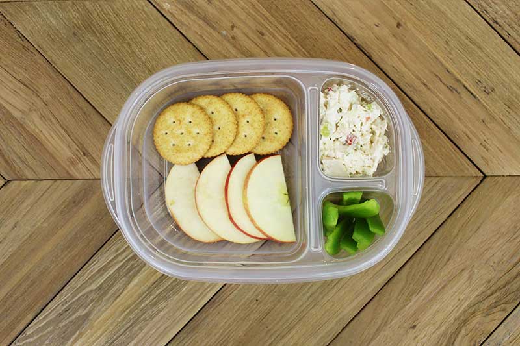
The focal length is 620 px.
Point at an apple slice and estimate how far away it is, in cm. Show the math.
Location: (217, 201)
Edges: (207, 164), (229, 241)
Size in pixels = √((229 - 207)² + (241 - 164)²) = 80 px
Physical size ≈ 6.3 cm
Distance from the camera = focal length × physical size / size in pixels = 620 × 6.3 / 80 = 48.8 cm
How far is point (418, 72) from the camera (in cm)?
50.3
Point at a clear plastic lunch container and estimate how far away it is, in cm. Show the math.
Location: (299, 165)
Edges: (101, 178), (424, 167)
Size in pixels = √((424 - 101)² + (178 - 167)²) = 323 px
Physical size ≈ 25.3 cm
Distance from the camera = focal length × physical size / size in pixels = 620 × 25.3 / 323 = 48.6 cm
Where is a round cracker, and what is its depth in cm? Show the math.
Location: (219, 123)
Edges: (212, 95), (225, 150)
Size in pixels = √((225 - 212)² + (150 - 95)²) = 57 px
Physical size ≈ 4.5 cm
Distance from the camera = focal length × physical size / size in pixels = 620 × 4.5 / 57 = 48.9 cm
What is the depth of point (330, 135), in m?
0.48
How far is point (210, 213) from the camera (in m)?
0.49
